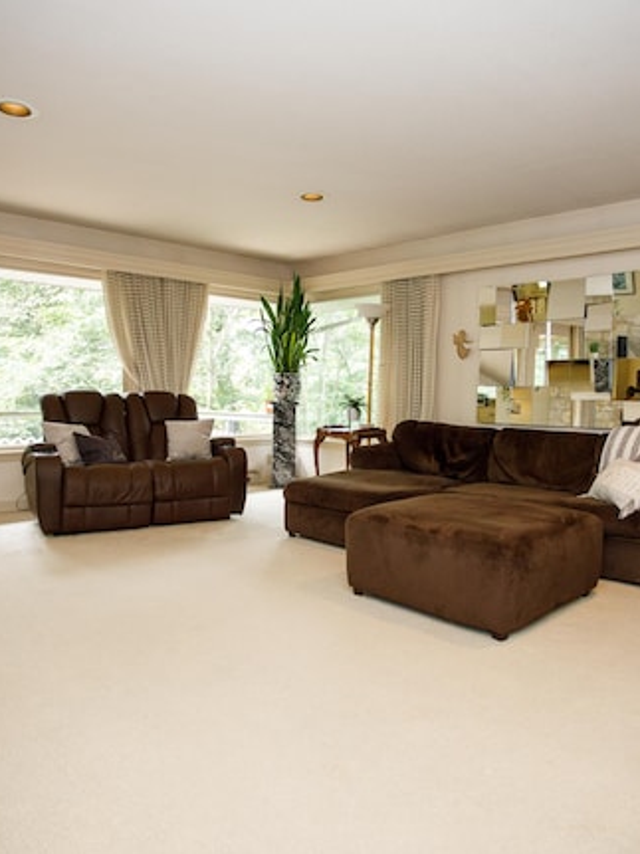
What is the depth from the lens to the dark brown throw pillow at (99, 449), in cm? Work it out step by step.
Opposite edges: (73, 434), (126, 462)
Physical span across the view ≈ 44.5 cm
Apparent span = √((126 - 73)² + (462 - 434)²) = 60 px
Focal length ≈ 630 px
Depth = focal length · physical span / apparent span = 630 · 44.5 / 60 = 467.2 cm
